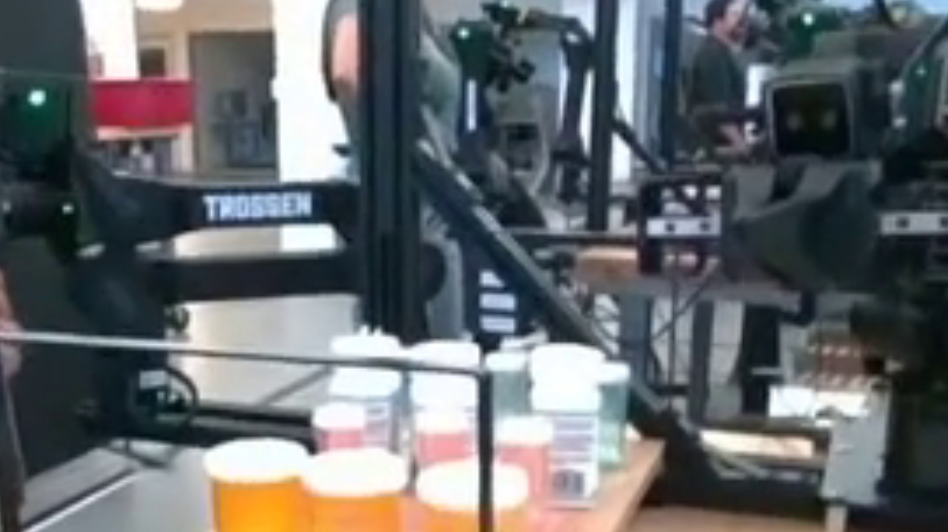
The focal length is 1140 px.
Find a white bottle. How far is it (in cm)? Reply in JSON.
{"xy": [564, 393], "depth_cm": 62.0}
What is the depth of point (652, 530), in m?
0.727
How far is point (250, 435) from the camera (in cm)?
91.2
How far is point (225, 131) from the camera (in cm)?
461.5
